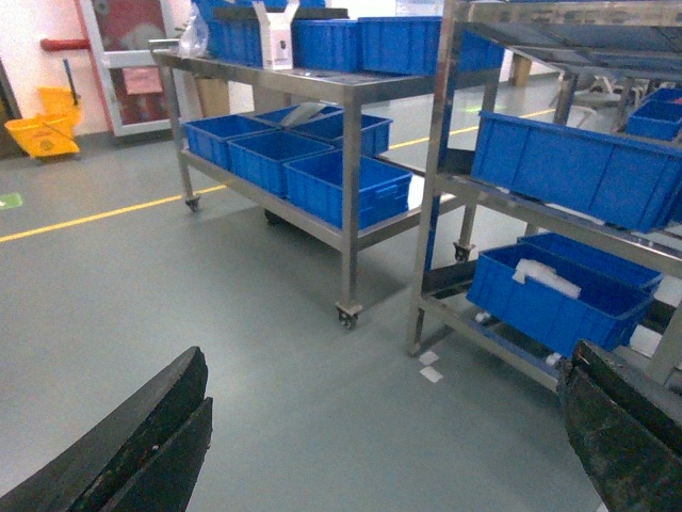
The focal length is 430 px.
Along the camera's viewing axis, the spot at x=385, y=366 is 5 ft out.
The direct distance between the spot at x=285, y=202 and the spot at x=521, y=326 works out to 3 ft.
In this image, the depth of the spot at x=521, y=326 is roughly 4 ft.
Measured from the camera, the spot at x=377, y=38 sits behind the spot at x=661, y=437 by 5 ft.
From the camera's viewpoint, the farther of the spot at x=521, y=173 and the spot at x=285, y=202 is the spot at x=285, y=202.
